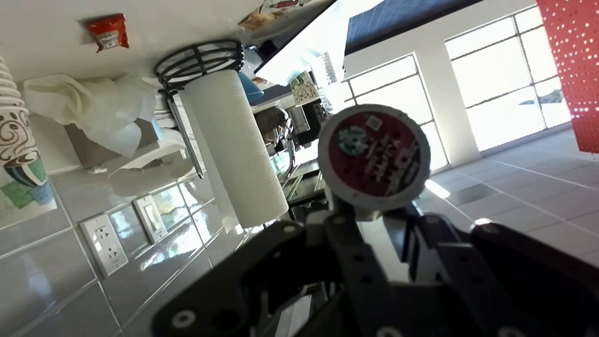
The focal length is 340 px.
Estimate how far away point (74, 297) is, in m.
0.55
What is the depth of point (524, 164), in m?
3.87
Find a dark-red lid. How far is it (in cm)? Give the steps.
Pixel: (376, 154)
Edge pixels: (317, 157), (430, 157)
Size in pixels = 430 - 317 = 113 px
Physical size ~ 4.6 cm
Depth = focal length * physical size / size in pixels = 340 * 4.6 / 113 = 13.8 cm
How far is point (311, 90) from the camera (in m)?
1.02
